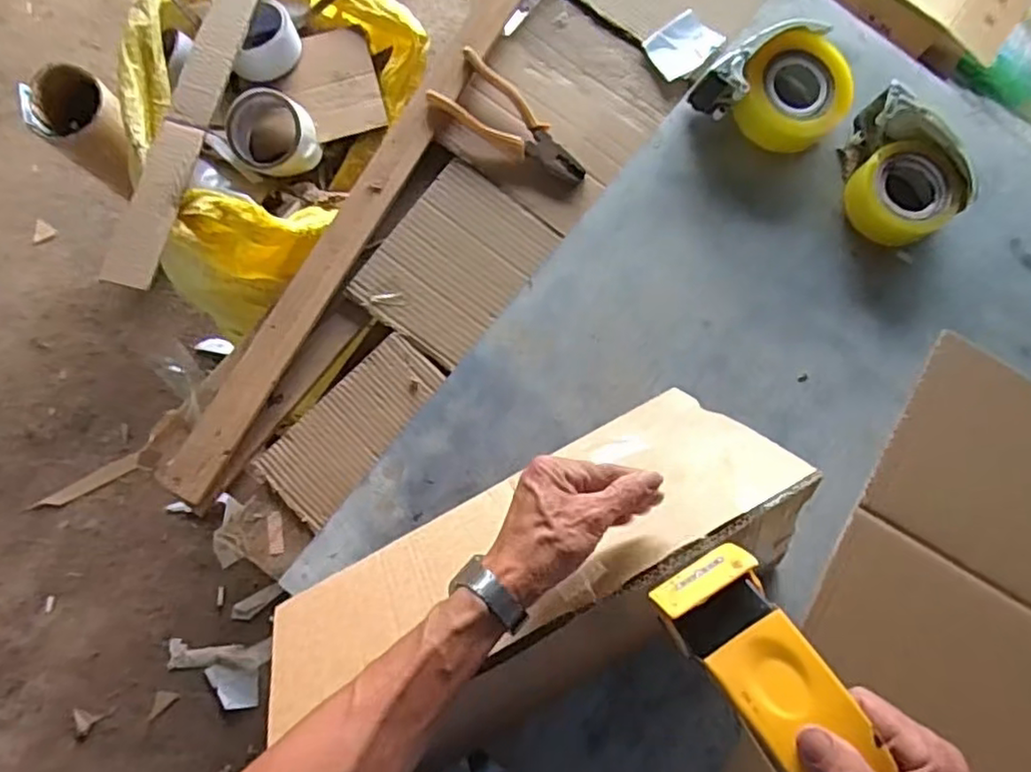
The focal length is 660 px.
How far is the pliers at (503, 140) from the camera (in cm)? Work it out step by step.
Edge pixels: (427, 91), (582, 182)
Physical size parallel to the image plane ~ 20.3 cm
Apparent size = sqrt((582 - 427)**2 + (182 - 91)**2) = 180 px
Distance from the camera = focal length * physical size / apparent size = 660 * 20.3 / 180 = 74.4 cm
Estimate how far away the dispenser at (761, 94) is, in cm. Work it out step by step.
Edge pixels: (699, 112), (829, 26)
Physical size parallel to the image plane ~ 17.7 cm
Apparent size = sqrt((829 - 699)**2 + (112 - 26)**2) = 156 px
Distance from the camera = focal length * physical size / apparent size = 660 * 17.7 / 156 = 74.9 cm
